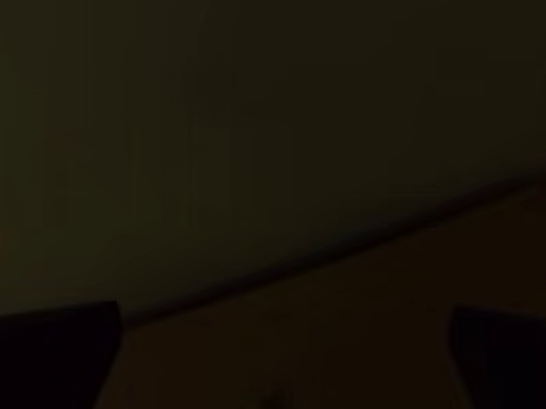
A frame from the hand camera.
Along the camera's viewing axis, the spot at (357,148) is 50 cm out.
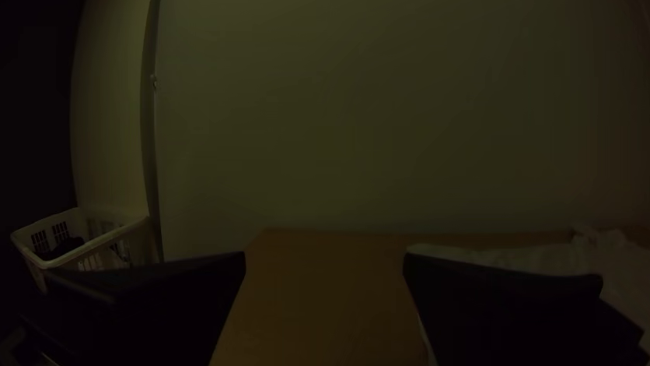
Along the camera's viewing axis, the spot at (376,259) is 43 cm out.
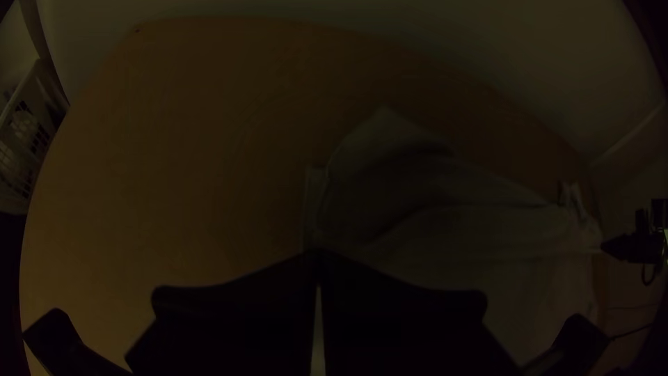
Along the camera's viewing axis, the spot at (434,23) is 28 cm out.
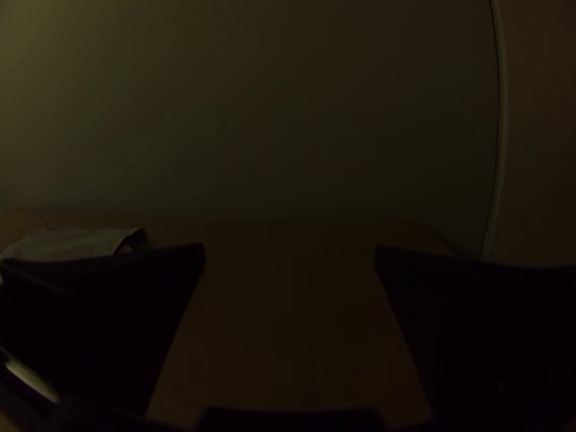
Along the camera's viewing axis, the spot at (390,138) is 56 cm out.
